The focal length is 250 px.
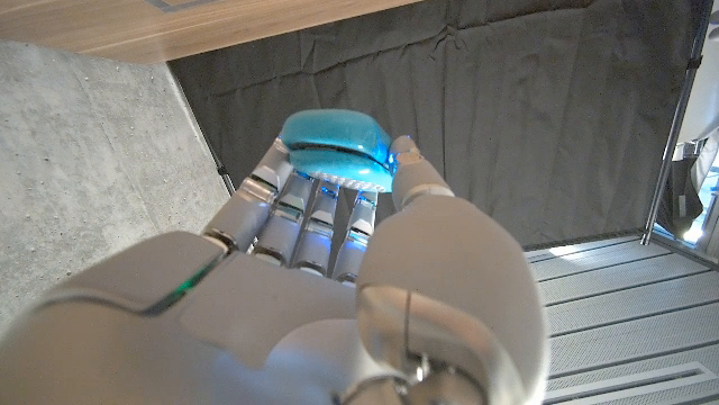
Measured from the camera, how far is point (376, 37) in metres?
0.692

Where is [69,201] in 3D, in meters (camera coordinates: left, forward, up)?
(0.458, 0.399, 0.010)

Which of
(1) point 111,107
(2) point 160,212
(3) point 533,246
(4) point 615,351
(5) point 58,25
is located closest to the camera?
(5) point 58,25

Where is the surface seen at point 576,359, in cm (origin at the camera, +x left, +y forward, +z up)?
(-118.5, 132.6, -74.3)

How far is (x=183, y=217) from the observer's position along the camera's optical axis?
658mm

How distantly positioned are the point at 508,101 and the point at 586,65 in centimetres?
23.7

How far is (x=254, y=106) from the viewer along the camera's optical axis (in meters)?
0.762

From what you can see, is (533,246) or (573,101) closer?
(573,101)

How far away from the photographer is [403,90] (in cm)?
76.4

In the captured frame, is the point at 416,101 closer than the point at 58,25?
No

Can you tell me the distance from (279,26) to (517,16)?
2.149ft

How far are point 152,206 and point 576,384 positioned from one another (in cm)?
188.0

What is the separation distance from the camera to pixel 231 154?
83.8 cm

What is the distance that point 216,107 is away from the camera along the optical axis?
76.0 centimetres

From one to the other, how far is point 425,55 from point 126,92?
75.1 centimetres

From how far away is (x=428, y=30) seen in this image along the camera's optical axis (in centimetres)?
69.3

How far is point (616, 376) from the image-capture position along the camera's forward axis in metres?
1.231

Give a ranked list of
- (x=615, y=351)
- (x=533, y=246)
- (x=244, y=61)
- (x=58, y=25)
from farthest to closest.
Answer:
(x=615, y=351) > (x=533, y=246) > (x=244, y=61) > (x=58, y=25)

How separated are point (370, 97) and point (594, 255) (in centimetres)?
212.0

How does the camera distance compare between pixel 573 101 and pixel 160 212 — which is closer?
pixel 160 212

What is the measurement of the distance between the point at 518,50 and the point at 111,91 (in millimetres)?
1035

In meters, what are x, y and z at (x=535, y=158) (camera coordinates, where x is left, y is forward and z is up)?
(-0.641, 0.882, 0.165)

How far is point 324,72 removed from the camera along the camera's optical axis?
726mm
